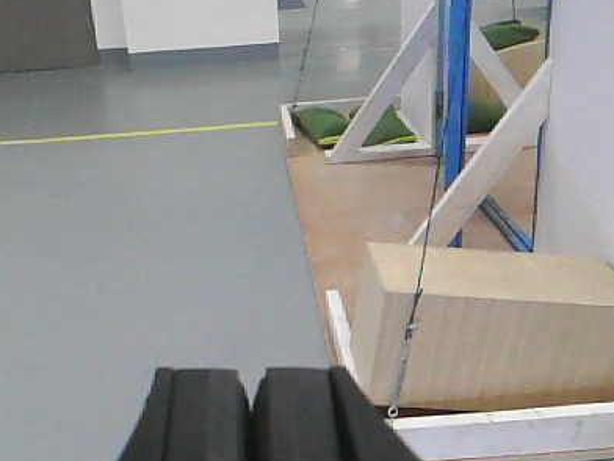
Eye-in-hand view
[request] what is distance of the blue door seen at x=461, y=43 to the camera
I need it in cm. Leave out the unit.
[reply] 189
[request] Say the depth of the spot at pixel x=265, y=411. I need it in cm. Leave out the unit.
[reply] 11
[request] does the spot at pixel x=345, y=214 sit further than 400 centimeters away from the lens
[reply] No
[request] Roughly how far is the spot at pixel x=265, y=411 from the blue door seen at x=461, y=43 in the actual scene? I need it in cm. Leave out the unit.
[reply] 188
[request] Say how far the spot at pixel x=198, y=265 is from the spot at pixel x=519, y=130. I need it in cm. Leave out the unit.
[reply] 98
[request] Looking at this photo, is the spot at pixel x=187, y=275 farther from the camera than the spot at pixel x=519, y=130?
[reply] Yes
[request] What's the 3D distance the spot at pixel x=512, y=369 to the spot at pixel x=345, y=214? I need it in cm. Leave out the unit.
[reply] 117
